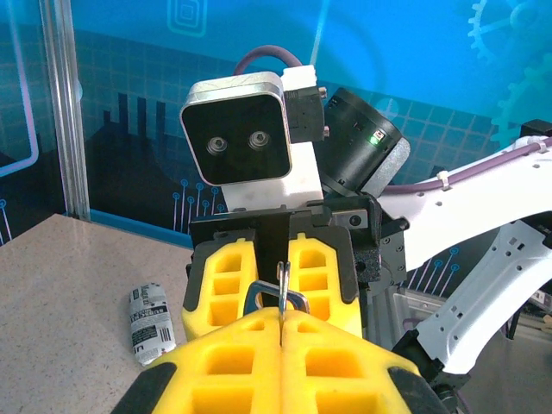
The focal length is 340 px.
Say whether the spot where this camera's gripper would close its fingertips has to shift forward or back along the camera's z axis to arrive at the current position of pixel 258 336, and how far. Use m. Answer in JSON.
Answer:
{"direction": "back", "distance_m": 0.019}

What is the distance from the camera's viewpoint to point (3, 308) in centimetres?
54.1

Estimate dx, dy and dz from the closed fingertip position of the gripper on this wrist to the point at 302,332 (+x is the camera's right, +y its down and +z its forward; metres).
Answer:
(0.005, -0.005, -0.014)

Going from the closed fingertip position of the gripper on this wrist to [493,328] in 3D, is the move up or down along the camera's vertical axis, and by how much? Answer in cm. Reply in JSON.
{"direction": "down", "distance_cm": 11.2}

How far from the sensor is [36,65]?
63.9 centimetres

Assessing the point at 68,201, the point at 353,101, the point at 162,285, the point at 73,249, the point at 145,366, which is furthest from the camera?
the point at 68,201

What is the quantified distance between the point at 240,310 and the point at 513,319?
760 mm

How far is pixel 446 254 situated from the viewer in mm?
712

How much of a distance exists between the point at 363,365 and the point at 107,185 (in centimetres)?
86.5

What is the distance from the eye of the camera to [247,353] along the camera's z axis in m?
0.07

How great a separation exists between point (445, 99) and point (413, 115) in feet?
0.19

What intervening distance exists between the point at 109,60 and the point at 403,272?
687 mm

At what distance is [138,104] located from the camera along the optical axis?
27.72 inches

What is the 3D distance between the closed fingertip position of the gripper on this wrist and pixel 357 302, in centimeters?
3.5

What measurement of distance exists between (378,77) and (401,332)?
48.1cm

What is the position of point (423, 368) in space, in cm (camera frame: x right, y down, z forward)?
(18.6, 20.4, 41.9)

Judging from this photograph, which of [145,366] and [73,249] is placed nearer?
[145,366]

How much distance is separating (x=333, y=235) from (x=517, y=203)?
9.50 inches

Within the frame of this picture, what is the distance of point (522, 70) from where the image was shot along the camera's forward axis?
0.55 meters

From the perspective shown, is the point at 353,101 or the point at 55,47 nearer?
the point at 353,101

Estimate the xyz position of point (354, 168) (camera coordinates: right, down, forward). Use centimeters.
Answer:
(5.2, -2.5, 22.6)

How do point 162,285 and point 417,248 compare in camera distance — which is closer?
point 417,248

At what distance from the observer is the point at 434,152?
633 mm

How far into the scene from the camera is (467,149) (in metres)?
0.62

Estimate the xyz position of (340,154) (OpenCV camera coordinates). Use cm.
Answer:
(4.3, -3.4, 22.4)

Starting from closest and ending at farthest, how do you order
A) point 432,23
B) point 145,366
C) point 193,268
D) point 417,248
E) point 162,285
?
1. point 193,268
2. point 417,248
3. point 145,366
4. point 432,23
5. point 162,285

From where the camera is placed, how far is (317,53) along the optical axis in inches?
23.52
